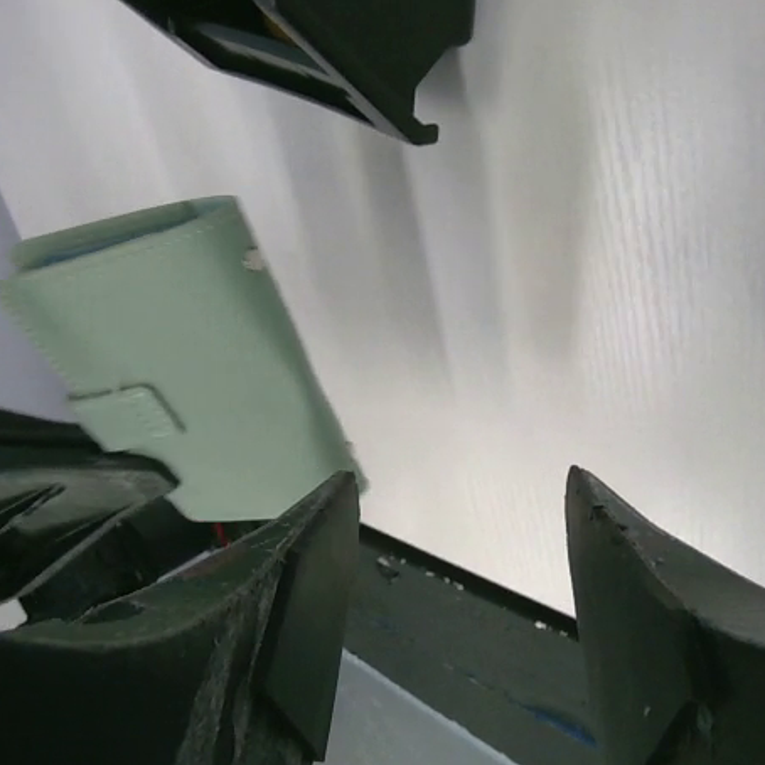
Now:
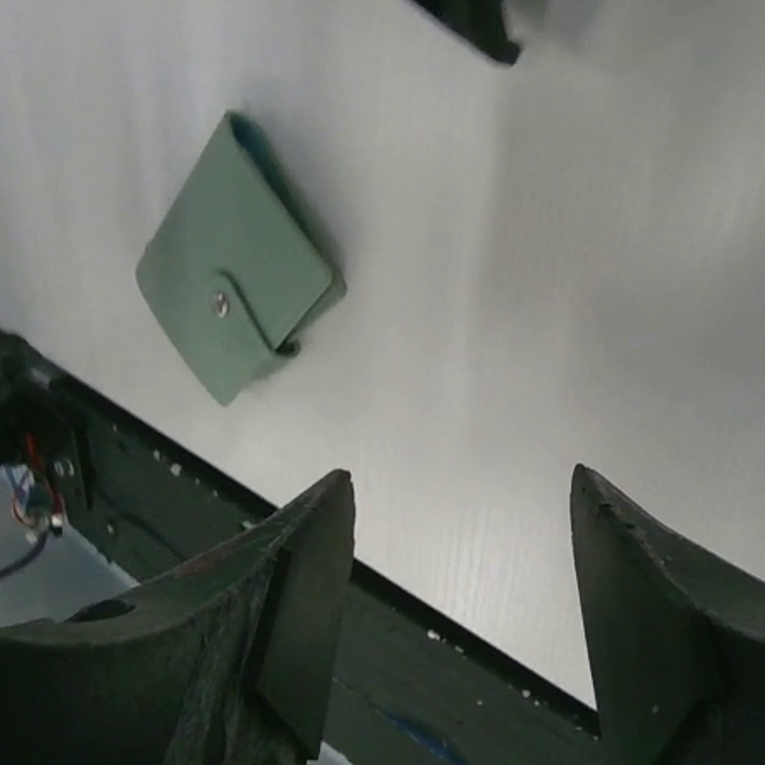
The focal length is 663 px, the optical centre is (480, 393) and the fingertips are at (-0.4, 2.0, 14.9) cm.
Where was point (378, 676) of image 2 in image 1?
[512, 673]
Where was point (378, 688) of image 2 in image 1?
[514, 684]
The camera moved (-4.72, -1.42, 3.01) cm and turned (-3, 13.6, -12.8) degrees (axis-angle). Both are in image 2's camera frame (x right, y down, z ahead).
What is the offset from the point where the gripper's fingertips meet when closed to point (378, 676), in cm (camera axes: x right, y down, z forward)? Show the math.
In image 1: (512, 673)
Lens distortion: small
Without the rotation = (512, 673) rotated by (3, -13.6, 12.8) degrees = (295, 623)
Parallax in x = 295 - 378 = -83 px
Pixels from centre = 295 - 480 = -185 px
Depth = (focal length * move right - pixels from centre * move ahead) / parallax = (663 * (-4.72) - (-185) * 3.01) / (-83) = (-3129.36 - (-556.85)) / (-83) = -2572.51 / (-83) = 31.0 cm
Right of the camera ≈ -4.8 cm
Down from the camera ≈ 13.4 cm
Offset = (right, down, depth) - fingertips = (-4.8, 13.4, 31.0) - (-0.4, 2.0, 14.9) = (-4.4, 11.4, 16.1) cm
If I closed now, would that point be between the fingertips? no
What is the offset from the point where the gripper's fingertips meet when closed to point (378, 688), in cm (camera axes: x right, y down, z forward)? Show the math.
In image 1: (514, 684)
Lens distortion: small
Without the rotation = (514, 684) rotated by (3, -13.6, 12.8) degrees = (295, 634)
Parallax in x = 295 - 378 = -83 px
Pixels from centre = 295 - 480 = -185 px
Depth = (focal length * move right - pixels from centre * move ahead) / parallax = (663 * (-4.72) - (-185) * 3.01) / (-83) = (-3129.36 - (-556.85)) / (-83) = -2572.51 / (-83) = 31.0 cm
Right of the camera = (x - centre x) * depth / focal length = (378 - 480) * 31.0 / 663 = -4.8 cm
Down from the camera = (y - centre y) * depth / focal length = (688 - 393) * 31.0 / 663 = 13.8 cm
Offset = (right, down, depth) - fingertips = (-4.8, 13.8, 31.0) - (-0.4, 2.0, 14.9) = (-4.4, 11.8, 16.1) cm
If I closed now, would that point be between the fingertips? no
